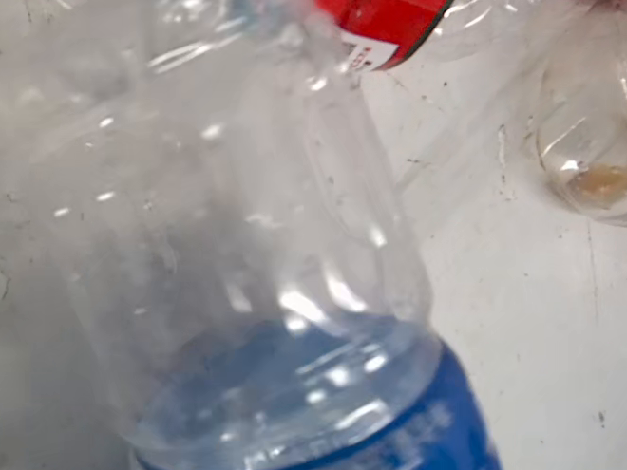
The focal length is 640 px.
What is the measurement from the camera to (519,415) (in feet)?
0.760

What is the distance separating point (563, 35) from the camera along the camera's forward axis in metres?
0.249

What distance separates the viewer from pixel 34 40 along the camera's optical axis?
127 millimetres

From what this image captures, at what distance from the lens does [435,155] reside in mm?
209

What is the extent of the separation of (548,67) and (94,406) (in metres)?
0.183

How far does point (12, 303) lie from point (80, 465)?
38 mm

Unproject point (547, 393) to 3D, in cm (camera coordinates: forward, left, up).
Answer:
(24.1, -6.9, -4.7)

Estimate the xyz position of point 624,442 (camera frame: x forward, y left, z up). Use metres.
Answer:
(0.267, -0.098, -0.066)

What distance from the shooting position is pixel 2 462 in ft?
0.409

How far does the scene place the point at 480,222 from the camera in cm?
22.2

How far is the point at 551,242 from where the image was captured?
24.4cm

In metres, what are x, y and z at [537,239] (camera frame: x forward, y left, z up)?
(0.239, -0.066, -0.001)

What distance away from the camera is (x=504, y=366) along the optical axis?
0.228 m

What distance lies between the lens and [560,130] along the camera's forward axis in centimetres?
24.4
